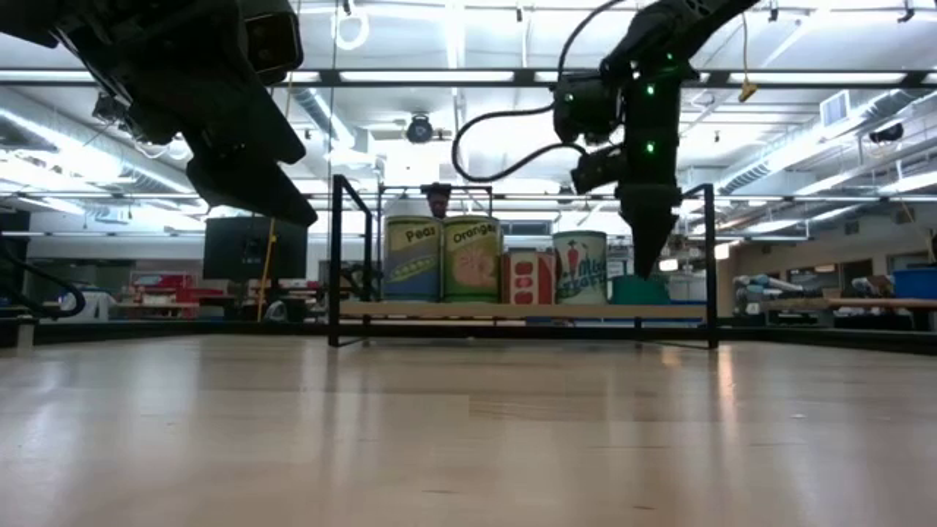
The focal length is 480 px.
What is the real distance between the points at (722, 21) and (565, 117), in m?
0.185
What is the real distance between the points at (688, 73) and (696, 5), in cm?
7.1
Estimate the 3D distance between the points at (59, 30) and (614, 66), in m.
0.462
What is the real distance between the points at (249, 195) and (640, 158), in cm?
38.6
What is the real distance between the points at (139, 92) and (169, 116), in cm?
3.0
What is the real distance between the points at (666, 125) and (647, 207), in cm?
10.8
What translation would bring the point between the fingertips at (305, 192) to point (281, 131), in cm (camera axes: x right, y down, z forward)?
0.1, -2.4, -3.7
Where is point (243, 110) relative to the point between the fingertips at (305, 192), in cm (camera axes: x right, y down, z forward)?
-1.4, -3.2, -4.3
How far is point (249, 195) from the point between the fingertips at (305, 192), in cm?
5.7
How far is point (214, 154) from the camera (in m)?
0.312
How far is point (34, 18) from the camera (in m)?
0.288
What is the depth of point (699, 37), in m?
0.502
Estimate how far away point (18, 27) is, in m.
0.285
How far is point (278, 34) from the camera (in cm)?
29.7
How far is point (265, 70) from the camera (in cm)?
31.6
